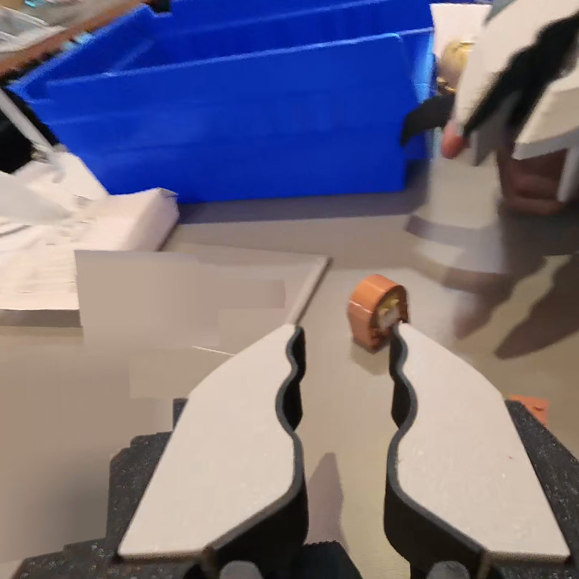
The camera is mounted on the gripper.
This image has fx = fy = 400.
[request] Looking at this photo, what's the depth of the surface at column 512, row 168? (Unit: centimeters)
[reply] About 23.7 centimeters.
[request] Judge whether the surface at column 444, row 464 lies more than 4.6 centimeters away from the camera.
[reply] Yep
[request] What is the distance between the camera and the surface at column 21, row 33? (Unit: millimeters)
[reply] Around 1796 millimeters.
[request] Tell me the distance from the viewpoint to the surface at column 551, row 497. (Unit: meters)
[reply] I'd estimate 0.058 meters.
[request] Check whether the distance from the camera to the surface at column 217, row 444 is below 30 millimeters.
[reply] Nope
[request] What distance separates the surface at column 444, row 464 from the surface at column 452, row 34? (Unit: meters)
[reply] Estimated: 0.518 meters.
